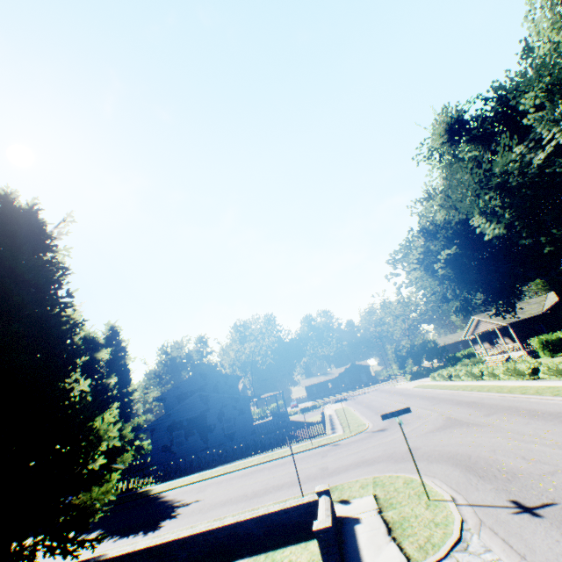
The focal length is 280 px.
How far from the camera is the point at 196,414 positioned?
29625mm

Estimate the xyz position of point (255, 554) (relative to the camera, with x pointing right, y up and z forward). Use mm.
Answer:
(-740, -8092, 8312)

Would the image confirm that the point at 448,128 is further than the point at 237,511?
Yes

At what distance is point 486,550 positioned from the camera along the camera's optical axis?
19.1 feet

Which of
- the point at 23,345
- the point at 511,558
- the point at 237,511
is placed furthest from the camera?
the point at 237,511

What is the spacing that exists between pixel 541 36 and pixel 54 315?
29885mm

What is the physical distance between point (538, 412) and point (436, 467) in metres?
7.16

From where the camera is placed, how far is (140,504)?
60.9ft

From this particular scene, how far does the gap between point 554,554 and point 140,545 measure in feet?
36.4

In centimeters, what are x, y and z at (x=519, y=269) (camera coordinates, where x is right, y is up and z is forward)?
(1586, 79, 1869)

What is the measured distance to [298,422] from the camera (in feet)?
125

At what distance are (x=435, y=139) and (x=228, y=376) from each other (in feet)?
123

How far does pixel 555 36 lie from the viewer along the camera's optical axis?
677 inches

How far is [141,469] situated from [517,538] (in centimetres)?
4428

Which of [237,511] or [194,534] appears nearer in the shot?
[194,534]

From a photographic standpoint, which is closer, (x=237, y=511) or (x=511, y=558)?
(x=511, y=558)

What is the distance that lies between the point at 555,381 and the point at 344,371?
64.2 m

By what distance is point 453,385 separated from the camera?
29781 millimetres

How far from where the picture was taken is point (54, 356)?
429 inches

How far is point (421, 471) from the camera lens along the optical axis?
34.8ft

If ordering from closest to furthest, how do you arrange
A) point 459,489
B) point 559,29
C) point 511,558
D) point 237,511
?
point 511,558 < point 459,489 < point 237,511 < point 559,29

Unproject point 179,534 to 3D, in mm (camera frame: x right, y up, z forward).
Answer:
(-3322, -8297, 9203)

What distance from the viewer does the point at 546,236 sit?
19203mm
